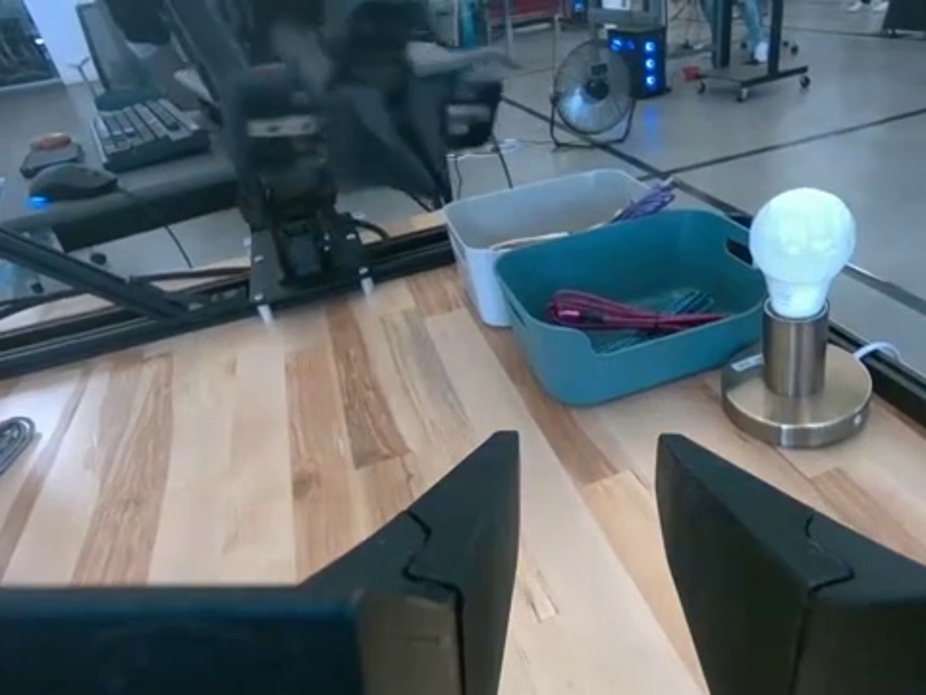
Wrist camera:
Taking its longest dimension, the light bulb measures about 77 millimeters.
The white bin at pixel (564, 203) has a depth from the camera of 662 millimeters.
